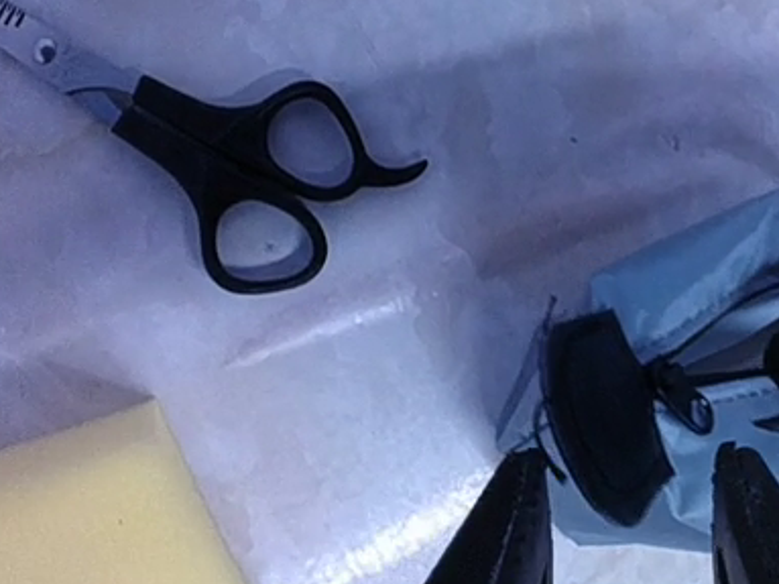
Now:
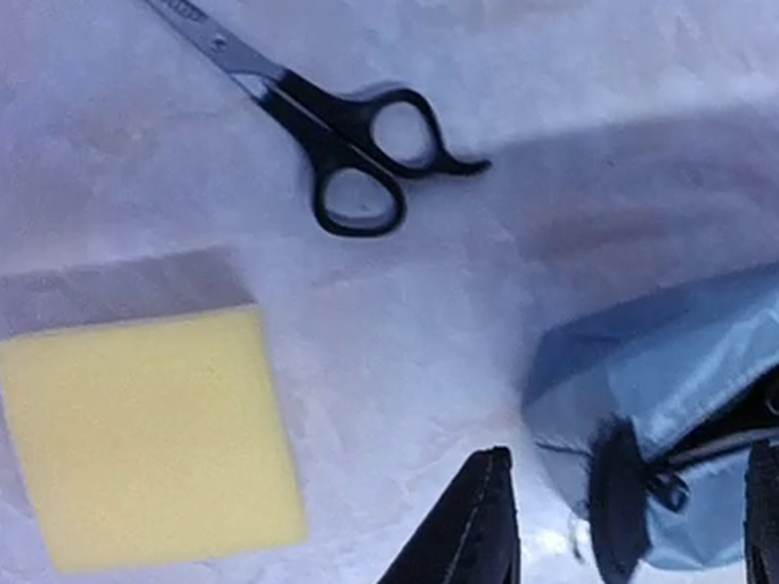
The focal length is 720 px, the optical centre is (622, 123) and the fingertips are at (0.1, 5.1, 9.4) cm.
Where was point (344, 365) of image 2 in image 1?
[282, 454]
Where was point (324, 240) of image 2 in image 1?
[227, 302]
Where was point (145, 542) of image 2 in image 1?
out of view
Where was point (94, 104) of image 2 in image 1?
out of view
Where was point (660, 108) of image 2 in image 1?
[624, 63]
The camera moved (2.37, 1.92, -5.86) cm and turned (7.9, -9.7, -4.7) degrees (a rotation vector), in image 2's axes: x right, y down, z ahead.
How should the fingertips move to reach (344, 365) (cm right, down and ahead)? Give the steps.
Same point in image 1: (282, 454)
Lens distortion: too large to triangulate
Estimated depth ≈ 21.0 cm
Right of the camera ≈ -8.9 cm
Down from the camera ≈ 7.7 cm
Offset = (right, down, depth) - fingertips = (-8.9, 7.7, 21.0) - (0.1, 5.1, 9.4) = (-9.0, 2.6, 11.6) cm
Between the fingers? no
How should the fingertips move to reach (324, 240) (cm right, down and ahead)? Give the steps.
Same point in image 1: (227, 302)
Lens distortion: noticeable, but triangulation still works here
Corrected for the turn = (227, 302) rotated by (-7.9, 9.7, 4.7) degrees = (345, 366)
Disparity in y = 366 - 240 = 126 px
Pixels from centre = 366 - 123 = 243 px
Depth = (focal length * move down - pixels from centre * move ahead) / disparity = (720 * 1.92 - 243 * (-5.86)) / 126 = (1382.4 - (-1423.98)) / 126 = 2806.38 / 126 = 22.3 cm
Right of the camera ≈ -9.8 cm
Down from the camera ≈ 3.9 cm
Offset = (right, down, depth) - fingertips = (-9.8, 3.9, 22.3) - (0.1, 5.1, 9.4) = (-9.9, -1.2, 12.9) cm
Between the fingers? no
